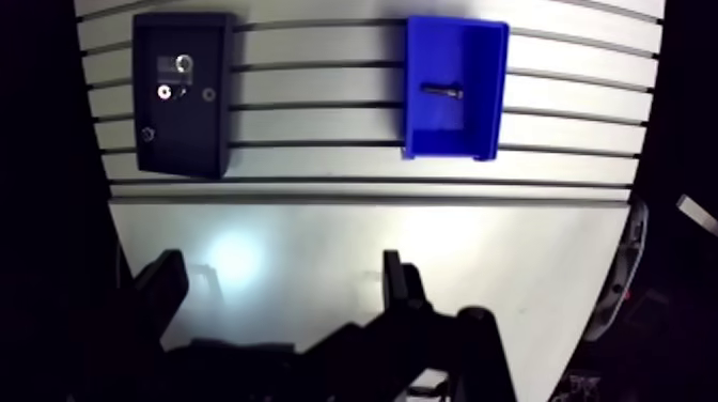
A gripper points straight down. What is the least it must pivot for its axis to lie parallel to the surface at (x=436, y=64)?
88°

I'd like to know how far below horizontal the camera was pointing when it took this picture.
64°

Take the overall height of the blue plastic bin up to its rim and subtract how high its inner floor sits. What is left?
3 inches

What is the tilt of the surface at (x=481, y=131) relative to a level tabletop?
83°

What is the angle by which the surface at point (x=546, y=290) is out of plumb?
90°

